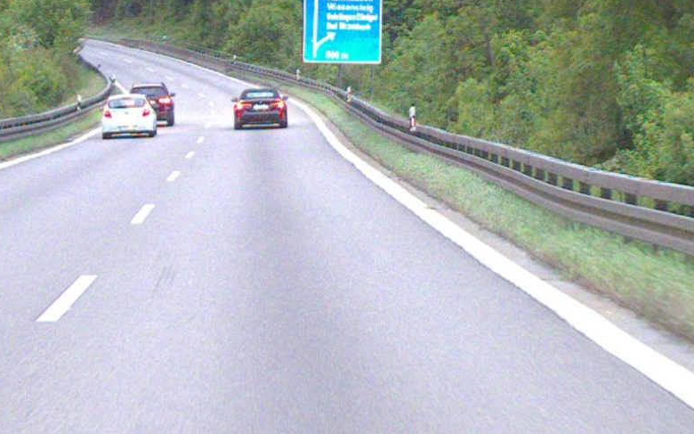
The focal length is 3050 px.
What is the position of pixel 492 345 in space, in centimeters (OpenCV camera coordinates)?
(97, 85, 2035)

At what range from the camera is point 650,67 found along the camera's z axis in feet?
247

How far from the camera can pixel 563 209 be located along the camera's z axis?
119 ft

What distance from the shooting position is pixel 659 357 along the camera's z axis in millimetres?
19686

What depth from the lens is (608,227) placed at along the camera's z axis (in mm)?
31543

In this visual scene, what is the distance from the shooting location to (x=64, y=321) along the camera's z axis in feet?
73.5

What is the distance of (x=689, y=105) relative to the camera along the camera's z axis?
69.0 meters

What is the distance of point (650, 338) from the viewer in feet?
70.0

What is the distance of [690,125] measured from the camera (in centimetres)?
6899

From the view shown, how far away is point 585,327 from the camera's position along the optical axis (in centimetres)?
2205
